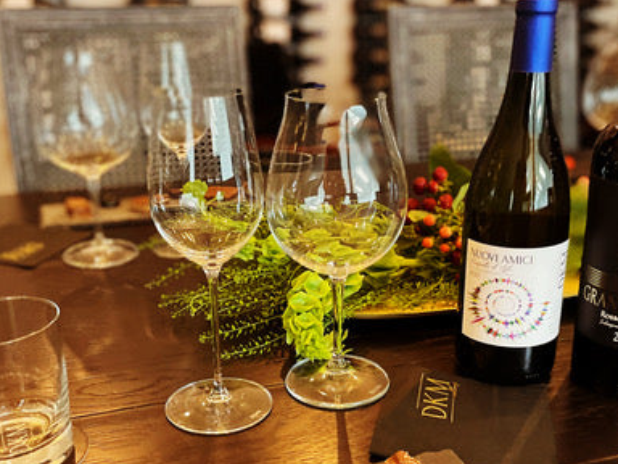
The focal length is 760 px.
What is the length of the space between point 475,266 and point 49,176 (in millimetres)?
1316

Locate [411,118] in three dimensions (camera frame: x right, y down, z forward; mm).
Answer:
(263, -290, 1986)

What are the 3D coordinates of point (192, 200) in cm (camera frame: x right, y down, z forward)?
(-11, -3, 70)

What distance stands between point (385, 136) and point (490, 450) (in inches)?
11.7

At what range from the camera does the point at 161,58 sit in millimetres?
1899

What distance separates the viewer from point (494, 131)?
0.82 metres

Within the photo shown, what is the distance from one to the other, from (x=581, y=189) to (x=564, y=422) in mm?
419

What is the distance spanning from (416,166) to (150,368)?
1022mm

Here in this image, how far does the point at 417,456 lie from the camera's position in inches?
24.6

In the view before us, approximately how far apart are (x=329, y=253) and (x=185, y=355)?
0.75 ft

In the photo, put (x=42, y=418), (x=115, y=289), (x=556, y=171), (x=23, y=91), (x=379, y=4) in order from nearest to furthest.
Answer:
(x=42, y=418) < (x=556, y=171) < (x=115, y=289) < (x=23, y=91) < (x=379, y=4)

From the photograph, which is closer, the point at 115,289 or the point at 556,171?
the point at 556,171

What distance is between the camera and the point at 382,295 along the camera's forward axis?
2.94 ft

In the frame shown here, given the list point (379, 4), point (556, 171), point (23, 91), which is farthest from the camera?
point (379, 4)

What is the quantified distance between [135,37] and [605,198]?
4.89ft

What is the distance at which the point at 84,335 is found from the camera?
0.89 meters

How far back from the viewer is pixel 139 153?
1.88 meters

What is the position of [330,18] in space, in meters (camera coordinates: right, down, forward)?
(0.12, -1.17, 4.31)

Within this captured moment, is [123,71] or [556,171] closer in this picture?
[556,171]

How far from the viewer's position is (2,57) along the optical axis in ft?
5.85

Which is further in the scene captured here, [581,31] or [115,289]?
[581,31]

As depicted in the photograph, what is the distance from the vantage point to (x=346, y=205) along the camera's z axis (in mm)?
719

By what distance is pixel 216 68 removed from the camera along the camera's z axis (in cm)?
196
